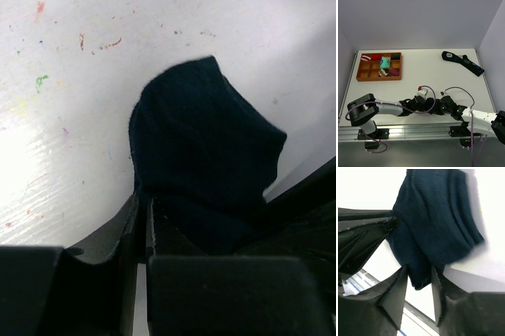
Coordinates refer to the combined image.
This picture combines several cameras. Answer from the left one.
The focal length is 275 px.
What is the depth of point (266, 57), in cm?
17.8
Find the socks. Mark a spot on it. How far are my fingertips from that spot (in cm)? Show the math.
Where the fingertips would meet: pixel (144, 202), depth ≈ 14.9 cm
Socks: pixel (205, 141), depth ≈ 16.0 cm
Forward = object depth - fingertip depth = 16.0 - 14.9 = 1.1 cm
Right of the fingertips ≈ 3.5 cm
Down from the fingertips ≈ -3.4 cm
Straight-line distance = √(forward² + right² + down²) = √(1.1² + 3.5² + (-3.4)²) = 5.0 cm
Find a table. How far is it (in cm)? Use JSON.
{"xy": [16, 141], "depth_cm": 14.7}
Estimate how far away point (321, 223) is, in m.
0.111
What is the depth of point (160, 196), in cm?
15.2
